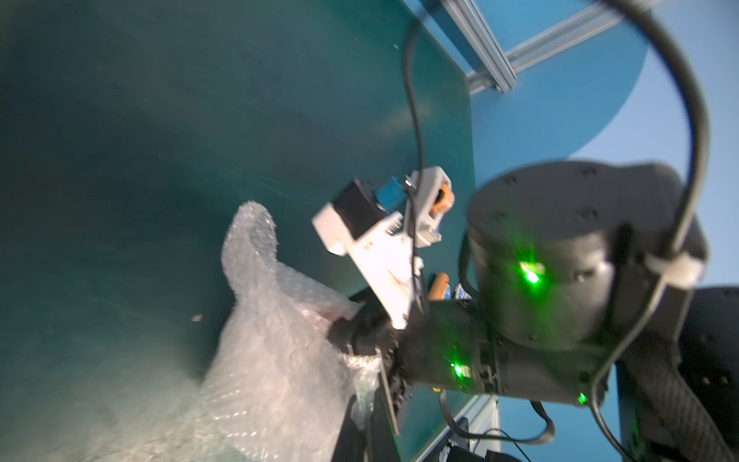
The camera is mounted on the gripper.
The distance from the camera to the point at (639, 125) minus the distance to the point at (106, 295) comes out to 302 millimetres.
The point at (144, 143) lies at roughly 181 millimetres from the camera.
Of the point at (588, 277) and the point at (146, 295), the one with the larger depth is the point at (146, 295).
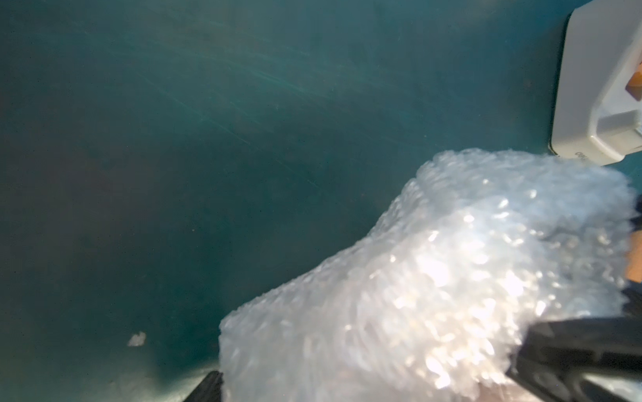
The distance from the camera to the point at (621, 5) minus the distance to the point at (139, 78) comes out to 79 millimetres.
The point at (106, 125) lies at roughly 104 millimetres from the camera.
Of the point at (111, 33) and the point at (587, 113), the one with the larger depth is the point at (587, 113).
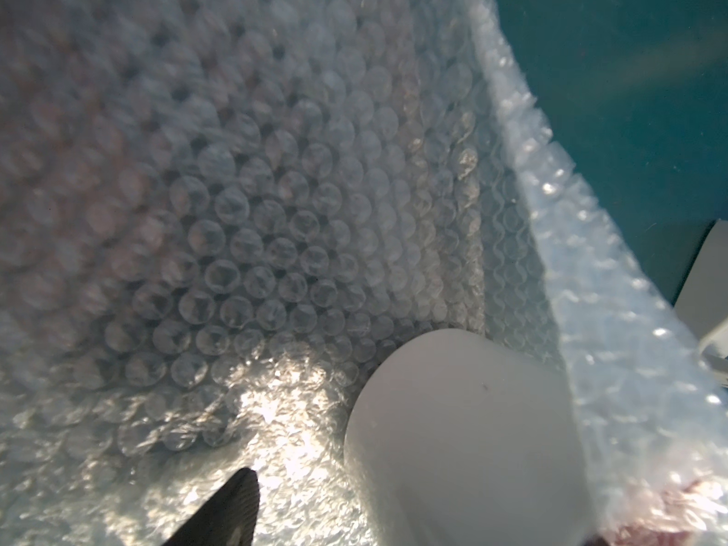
The distance from the camera to the point at (726, 232) minus the distance to the point at (148, 38) comes out to 131 millimetres.
The point at (213, 469) lies at roughly 106 millimetres from the camera.
Of the point at (295, 453) and the point at (649, 164), the one with the larger depth is the point at (649, 164).
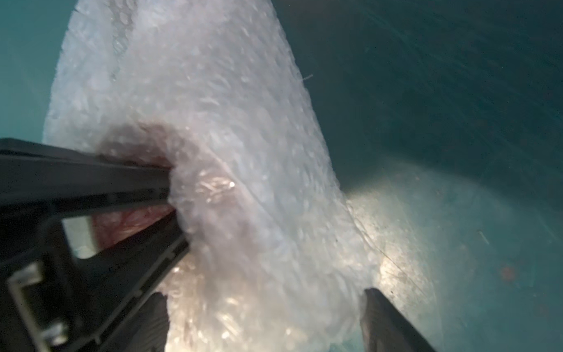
The distance from the camera to the point at (409, 181) minus the distance to the point at (25, 164) comes out to 69 millimetres.
The point at (375, 35) lies at roughly 130 millimetres from the camera.
Of the point at (0, 26) and the point at (450, 44), the one with the larger depth is the point at (0, 26).
